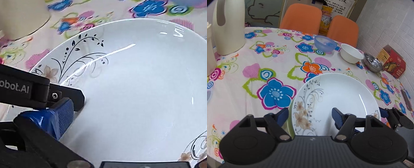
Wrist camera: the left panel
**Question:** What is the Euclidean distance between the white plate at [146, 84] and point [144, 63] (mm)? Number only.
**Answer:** 20

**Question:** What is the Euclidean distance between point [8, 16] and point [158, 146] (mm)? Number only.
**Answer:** 447

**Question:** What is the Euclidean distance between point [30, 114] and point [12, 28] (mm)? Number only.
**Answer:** 425

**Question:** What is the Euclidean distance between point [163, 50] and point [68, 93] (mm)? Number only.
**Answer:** 80

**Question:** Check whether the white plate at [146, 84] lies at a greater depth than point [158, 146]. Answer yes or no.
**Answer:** yes

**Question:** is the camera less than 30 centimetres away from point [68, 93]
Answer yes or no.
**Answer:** yes

